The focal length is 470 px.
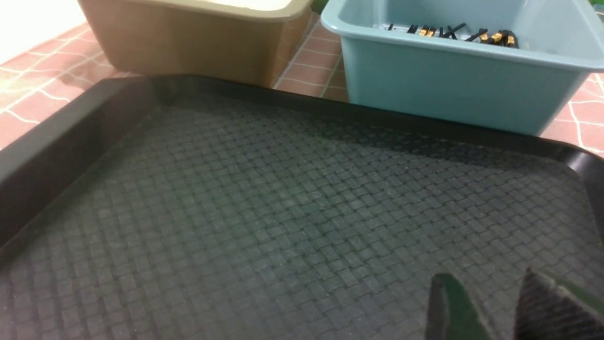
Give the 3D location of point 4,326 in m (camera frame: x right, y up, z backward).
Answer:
(-0.155, -0.082, -0.252)

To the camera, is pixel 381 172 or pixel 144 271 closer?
pixel 144 271

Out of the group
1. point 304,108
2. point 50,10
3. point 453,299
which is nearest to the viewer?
point 453,299

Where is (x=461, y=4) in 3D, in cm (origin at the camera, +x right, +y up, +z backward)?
(19.6, 20.4, -58.6)

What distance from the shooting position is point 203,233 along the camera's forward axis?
1.019 feet

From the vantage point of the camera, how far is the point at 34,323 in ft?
0.834

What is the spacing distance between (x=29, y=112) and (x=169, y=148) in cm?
13.2

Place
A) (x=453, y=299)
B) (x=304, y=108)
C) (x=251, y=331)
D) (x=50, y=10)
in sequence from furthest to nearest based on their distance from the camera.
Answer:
(x=50, y=10) → (x=304, y=108) → (x=251, y=331) → (x=453, y=299)

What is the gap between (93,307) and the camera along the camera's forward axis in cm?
26.3

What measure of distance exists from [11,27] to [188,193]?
356mm

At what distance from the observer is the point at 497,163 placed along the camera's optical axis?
0.387 m

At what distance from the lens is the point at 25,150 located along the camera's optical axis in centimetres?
31.9

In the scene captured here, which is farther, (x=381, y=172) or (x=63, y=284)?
(x=381, y=172)

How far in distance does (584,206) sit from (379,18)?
353mm

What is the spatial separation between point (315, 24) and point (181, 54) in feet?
0.719

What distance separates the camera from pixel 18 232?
303 mm

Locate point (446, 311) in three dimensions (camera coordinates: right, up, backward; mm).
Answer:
(28, -27, -90)

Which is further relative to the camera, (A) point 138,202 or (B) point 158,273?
(A) point 138,202

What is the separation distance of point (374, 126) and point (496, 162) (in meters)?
0.107

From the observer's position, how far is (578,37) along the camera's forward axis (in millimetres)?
404

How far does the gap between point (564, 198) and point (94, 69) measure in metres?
0.438

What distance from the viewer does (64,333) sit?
0.251 m

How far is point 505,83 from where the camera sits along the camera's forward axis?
369 millimetres
